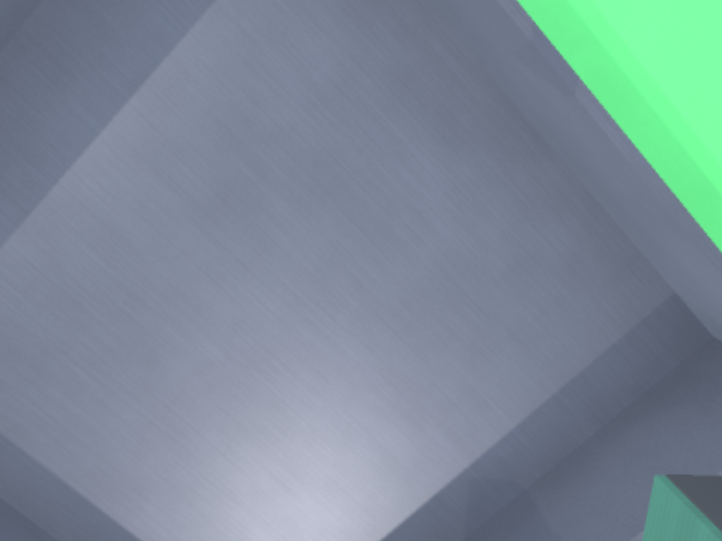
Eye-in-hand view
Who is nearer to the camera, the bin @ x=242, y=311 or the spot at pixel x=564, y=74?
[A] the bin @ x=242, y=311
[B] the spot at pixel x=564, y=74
B
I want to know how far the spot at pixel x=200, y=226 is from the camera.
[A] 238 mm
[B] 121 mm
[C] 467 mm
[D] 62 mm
A
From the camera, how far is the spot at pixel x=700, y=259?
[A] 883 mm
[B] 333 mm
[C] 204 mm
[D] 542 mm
C
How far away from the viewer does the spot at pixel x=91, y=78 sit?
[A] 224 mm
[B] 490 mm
A
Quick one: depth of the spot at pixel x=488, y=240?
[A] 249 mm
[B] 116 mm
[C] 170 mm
A
